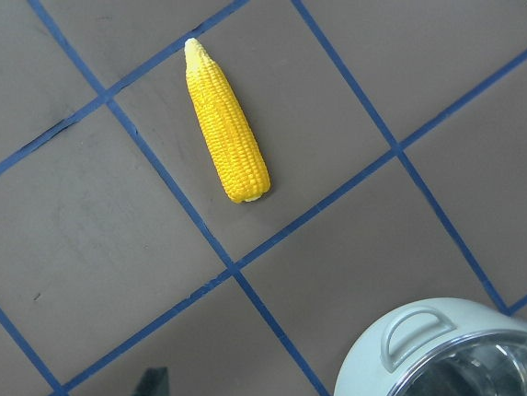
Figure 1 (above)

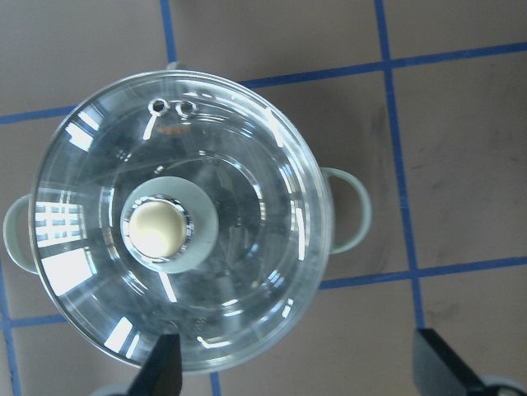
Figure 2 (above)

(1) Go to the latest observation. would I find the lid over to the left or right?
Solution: Left
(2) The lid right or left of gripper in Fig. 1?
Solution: Right
